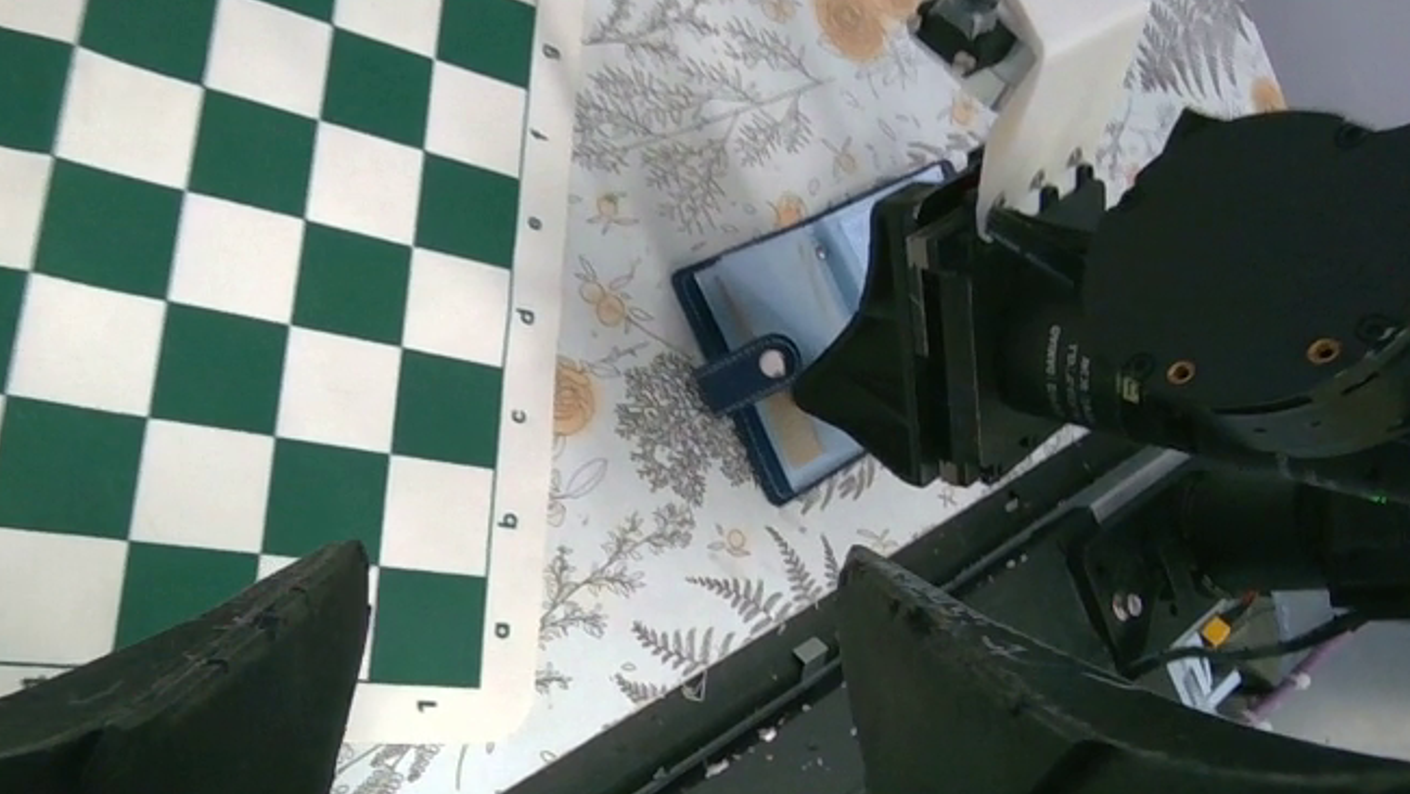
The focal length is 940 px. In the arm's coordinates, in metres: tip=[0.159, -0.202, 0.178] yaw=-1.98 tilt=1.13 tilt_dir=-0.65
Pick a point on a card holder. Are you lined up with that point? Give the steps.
Card holder: pixel (768, 300)
Going straight down, the gripper lands at: (359, 596)
Offset right in the image: about 0.156 m
Offset up in the image: about 0.122 m
Image right, in the arm's axes = (cos(yaw), sin(yaw)) = (cos(-1.98), sin(-1.98)) = (-0.398, -0.917)
Image up, in the arm's axes = (-sin(yaw), cos(yaw)) = (0.917, -0.398)
Move = offset right * image right + offset up * image up = 0.156 * (-0.398, -0.917) + 0.122 * (0.917, -0.398) = (0.050, -0.192) m
Target = tip + move = (0.159, -0.202) + (0.050, -0.192) = (0.209, -0.394) m
Distance to move = sqrt(0.050^2 + (-0.192)^2) = 0.198 m
Lined up (within 0.02 m)? 0.198 >= 0.02, so no
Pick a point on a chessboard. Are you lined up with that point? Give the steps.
Chessboard: pixel (129, 163)
Going straight down, the gripper lands at: (359, 596)
Offset right in the image: about -0.078 m
Offset up in the image: about 0.130 m
Image right, in the arm's axes = (cos(yaw), sin(yaw)) = (cos(-1.98), sin(-1.98)) = (-0.398, -0.917)
Image up, in the arm's axes = (-sin(yaw), cos(yaw)) = (0.917, -0.398)
Move = offset right * image right + offset up * image up = -0.078 * (-0.398, -0.917) + 0.130 * (0.917, -0.398) = (0.150, 0.020) m
Target = tip + move = (0.159, -0.202) + (0.150, 0.020) = (0.309, -0.182) m
Distance to move = sqrt(0.150^2 + 0.020^2) = 0.151 m
Lined up (within 0.02 m)? 0.151 >= 0.02, so no
